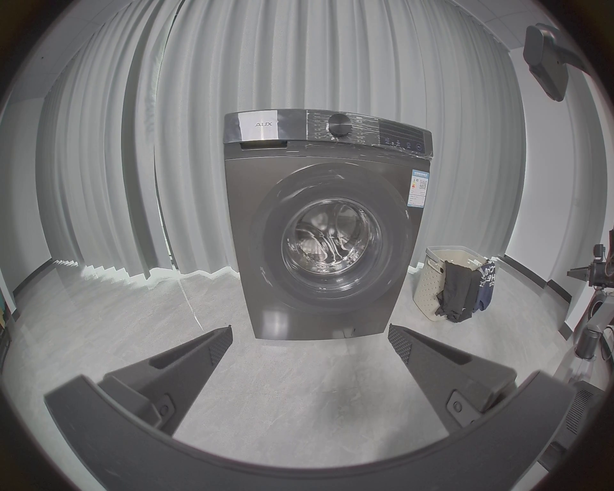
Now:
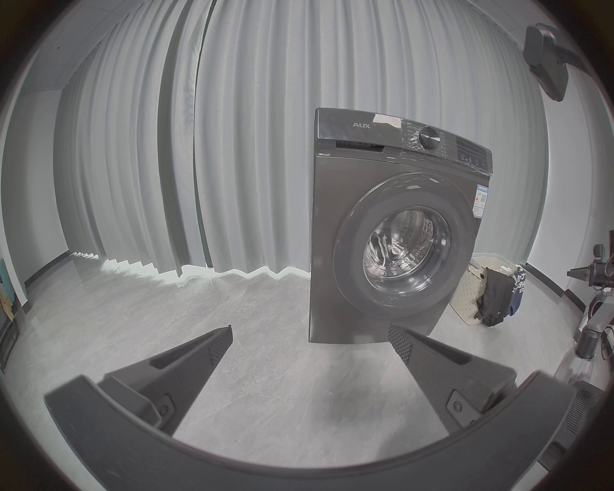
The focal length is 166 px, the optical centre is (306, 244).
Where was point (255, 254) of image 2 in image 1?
[217, 255]
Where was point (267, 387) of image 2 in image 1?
[212, 379]
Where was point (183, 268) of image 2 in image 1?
[152, 271]
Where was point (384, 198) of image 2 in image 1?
[289, 192]
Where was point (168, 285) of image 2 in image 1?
[139, 287]
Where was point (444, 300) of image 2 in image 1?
[386, 296]
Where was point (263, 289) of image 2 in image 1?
[223, 288]
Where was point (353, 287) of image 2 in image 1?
[276, 283]
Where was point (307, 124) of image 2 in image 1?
hidden
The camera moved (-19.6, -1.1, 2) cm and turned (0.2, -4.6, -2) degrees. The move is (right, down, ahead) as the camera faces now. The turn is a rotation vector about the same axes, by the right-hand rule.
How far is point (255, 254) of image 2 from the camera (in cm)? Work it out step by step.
In image 1: (217, 255)
Lens distortion: too large to triangulate
Estimated depth ≈ 113.3 cm
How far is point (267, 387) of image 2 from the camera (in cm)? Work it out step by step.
In image 1: (212, 379)
Lens distortion: too large to triangulate
Estimated depth ≈ 47.7 cm
